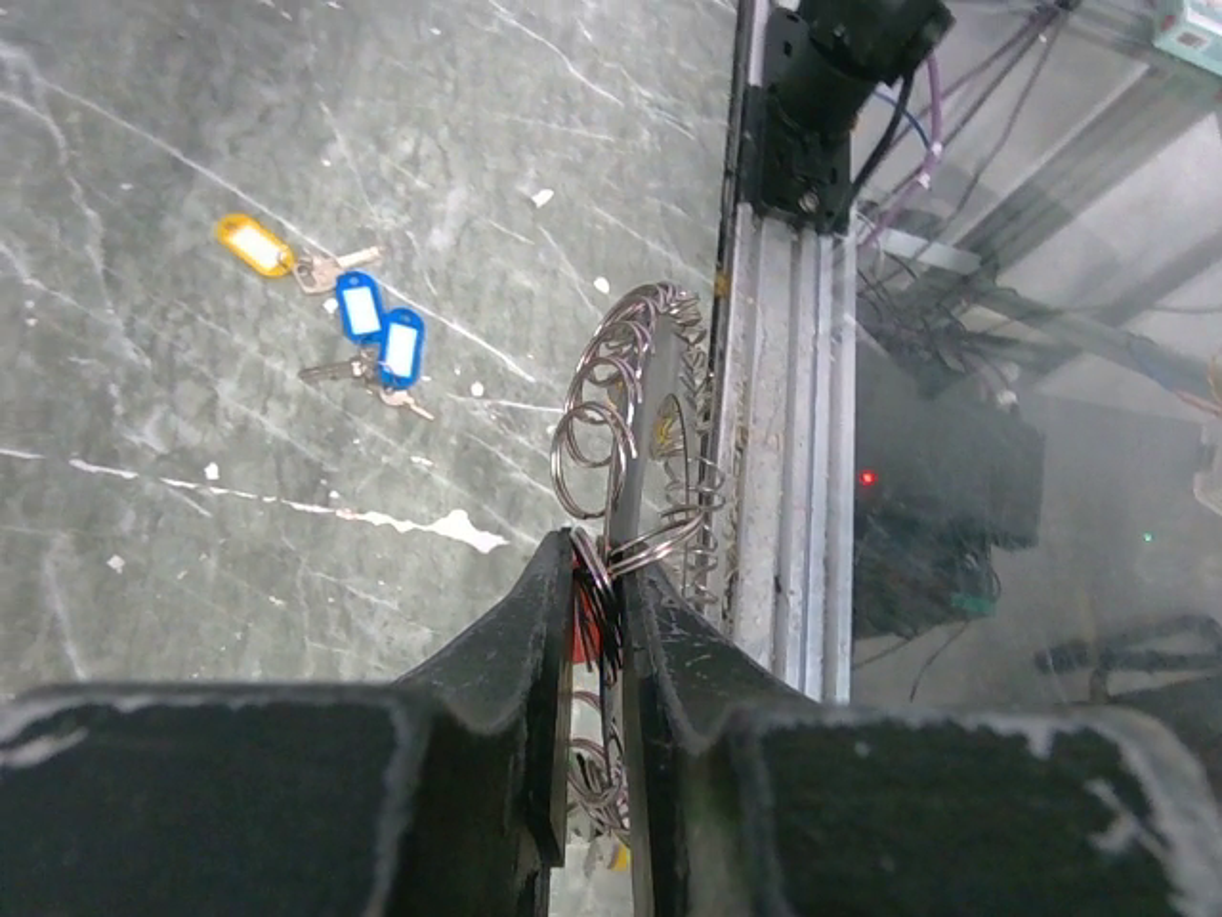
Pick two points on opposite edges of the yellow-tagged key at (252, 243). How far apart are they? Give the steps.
Real size: about 4.9 cm
Endpoints: (222, 220), (289, 271)
Size in the image = sqrt((289 - 222)^2 + (271 - 220)^2) = 84 px
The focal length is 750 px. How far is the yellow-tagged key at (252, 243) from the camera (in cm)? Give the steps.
Depth = focal length * real size / size in the image = 750 * 4.9 / 84 = 43.8 cm
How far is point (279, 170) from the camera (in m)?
0.440
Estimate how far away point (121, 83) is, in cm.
43.5
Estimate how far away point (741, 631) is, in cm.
41.2
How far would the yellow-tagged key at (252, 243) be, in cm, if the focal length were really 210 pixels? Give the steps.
Depth = focal length * real size / size in the image = 210 * 4.9 / 84 = 12.2 cm
